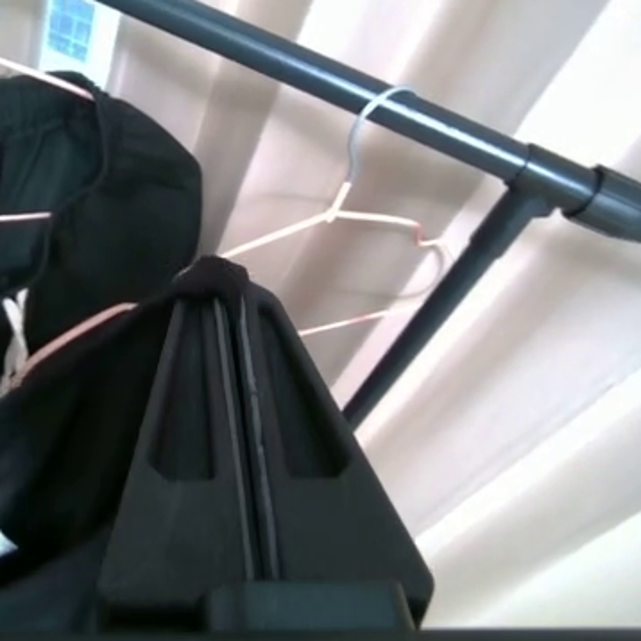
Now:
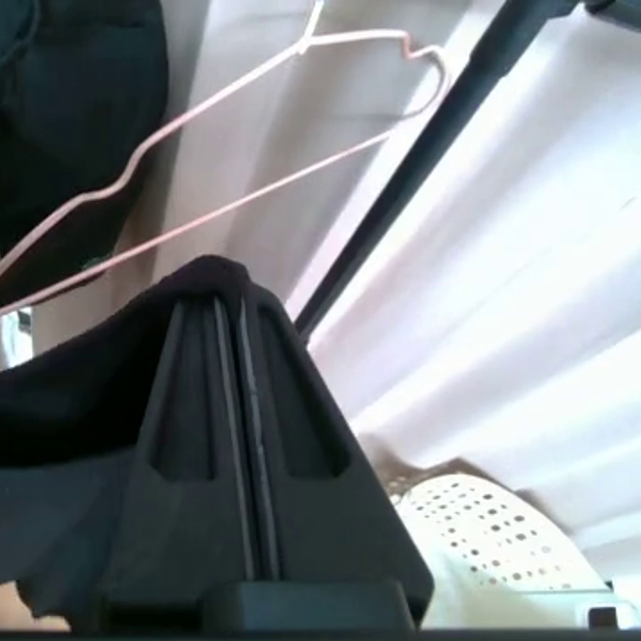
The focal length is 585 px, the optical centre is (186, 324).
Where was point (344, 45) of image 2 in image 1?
[362, 224]
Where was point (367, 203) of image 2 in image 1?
[369, 364]
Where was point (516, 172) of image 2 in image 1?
[504, 351]
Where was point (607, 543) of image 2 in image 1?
out of view
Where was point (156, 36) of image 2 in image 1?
[195, 200]
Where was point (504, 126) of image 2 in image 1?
[492, 309]
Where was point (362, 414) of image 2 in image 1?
hidden
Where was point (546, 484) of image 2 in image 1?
out of view
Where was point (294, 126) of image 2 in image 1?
[305, 289]
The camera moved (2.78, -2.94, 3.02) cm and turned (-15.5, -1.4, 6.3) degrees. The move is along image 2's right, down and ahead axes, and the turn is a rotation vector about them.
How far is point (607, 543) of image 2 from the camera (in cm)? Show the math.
In image 1: out of view, so can't triangulate
Depth by eye ≈ 119.8 cm
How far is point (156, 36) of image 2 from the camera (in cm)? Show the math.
In image 1: (195, 200)
Lens distortion: small
Without the rotation = (195, 200) rotated by (15.5, 1.4, -6.3) degrees = (187, 19)
Disparity in x = 187 - 156 = 31 px
Pixels from centre = 187 - 186 = 1 px
Depth = (focal length · move right - pixels from centre · move ahead) / disparity = (585 · 2.78 - 1 · 3.02) / 31 = (1626.3 - 3.02) / 31 = 1623.28 / 31 = 52.4 cm
